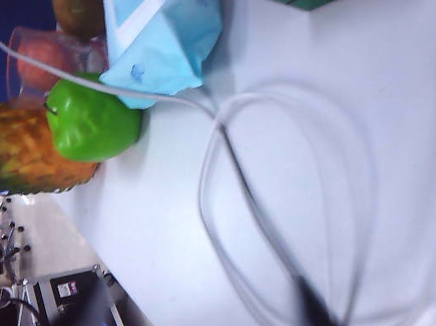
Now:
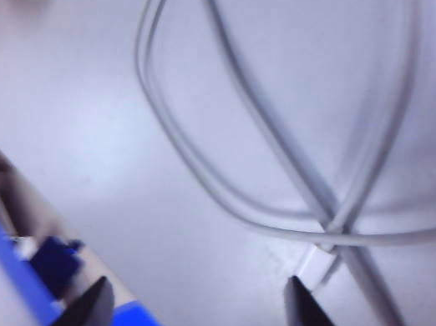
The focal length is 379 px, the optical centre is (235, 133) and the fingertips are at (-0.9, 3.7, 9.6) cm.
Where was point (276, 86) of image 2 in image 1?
[284, 221]
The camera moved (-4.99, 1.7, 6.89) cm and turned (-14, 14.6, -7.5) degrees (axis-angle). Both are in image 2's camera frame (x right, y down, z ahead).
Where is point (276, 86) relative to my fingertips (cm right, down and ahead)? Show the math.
Same point in image 1: (284, 221)
Lens distortion: small
With the camera's turn undone = (284, 221) rotated by (14, -14.6, 7.5) degrees = (181, 126)
Parallax in x = 181 − 276 = -95 px
Pixels from centre = 181 − 235 = -54 px
Depth = (focal length × move right − pixels from centre × move ahead) ÷ parallax = (379 × (-4.99) − (-54) × 6.89) ÷ (-95) = (-1891.21 − (-372.06)) ÷ (-95) = -1519.15 ÷ (-95) = 16.0 cm
Right of the camera = (x − centre x) × depth ÷ focal length = (276 − 235) × 16.0 ÷ 379 = 1.7 cm
Down from the camera = (y − centre y) × depth ÷ focal length = (86 − 133) × 16.0 ÷ 379 = -2.0 cm
From the fingertips = (right, down, depth) − fingertips = (1.7, -2.0, 16.0) − (-0.9, 3.7, 9.6) = (2.6, -5.7, 6.4) cm
If I closed now, would that point be between the fingertips? no
